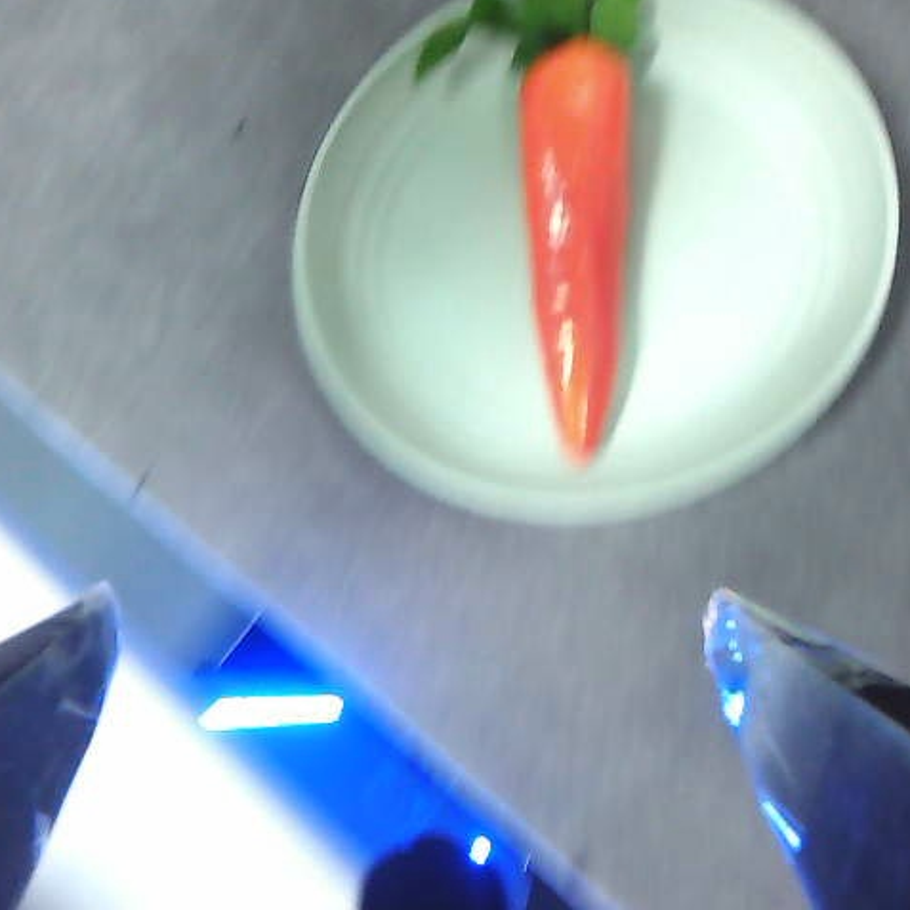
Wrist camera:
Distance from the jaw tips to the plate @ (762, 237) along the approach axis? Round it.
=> 18 cm
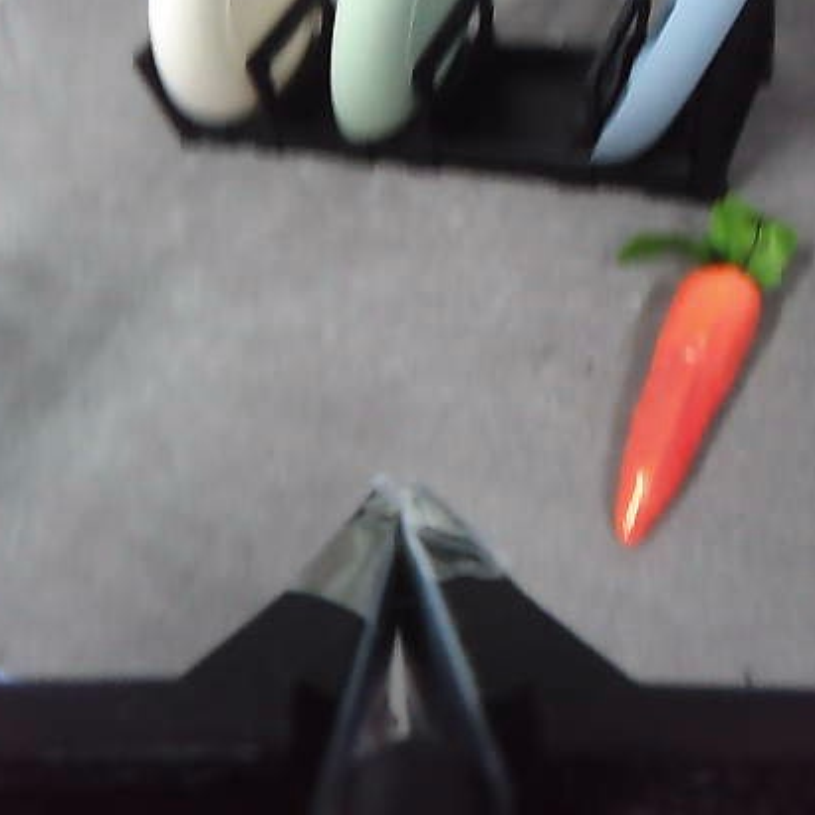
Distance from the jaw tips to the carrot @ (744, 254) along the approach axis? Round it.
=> 31 cm
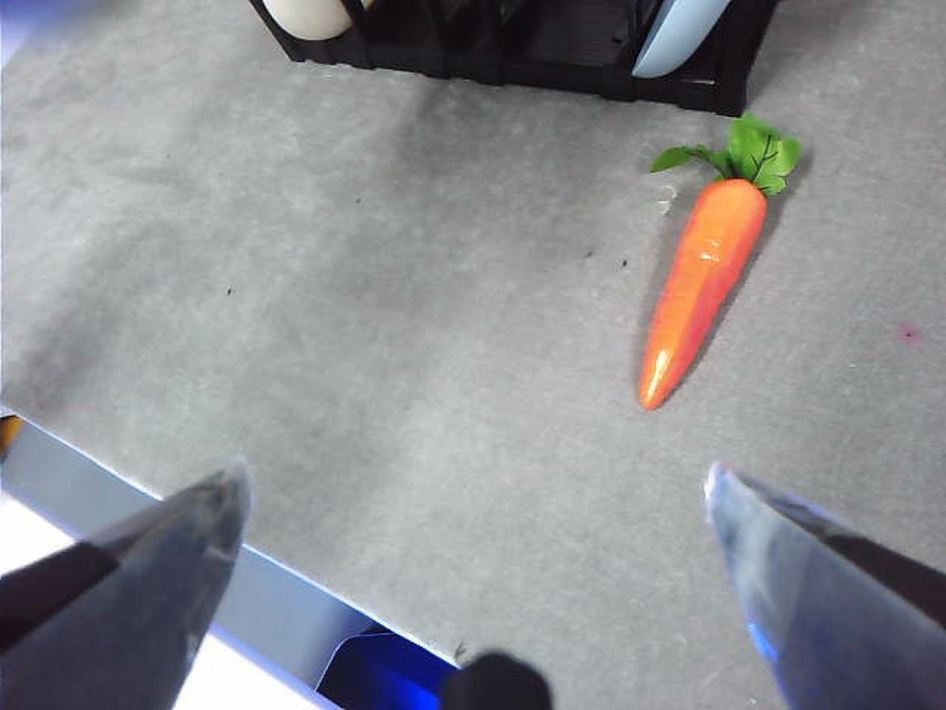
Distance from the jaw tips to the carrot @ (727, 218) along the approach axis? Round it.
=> 26 cm
